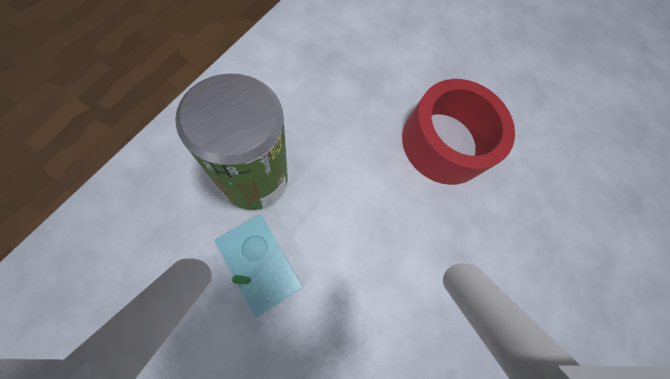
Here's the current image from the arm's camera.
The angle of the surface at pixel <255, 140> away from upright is 90°.
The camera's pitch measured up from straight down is 20°.
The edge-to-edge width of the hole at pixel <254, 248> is 2 cm.
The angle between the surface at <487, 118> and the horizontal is 90°.
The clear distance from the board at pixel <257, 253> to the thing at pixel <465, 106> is 17 cm.
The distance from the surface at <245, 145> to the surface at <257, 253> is 13 cm.
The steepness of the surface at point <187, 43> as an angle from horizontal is 0°.
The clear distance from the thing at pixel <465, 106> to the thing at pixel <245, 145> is 13 cm.
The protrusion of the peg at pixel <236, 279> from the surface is 5 cm.
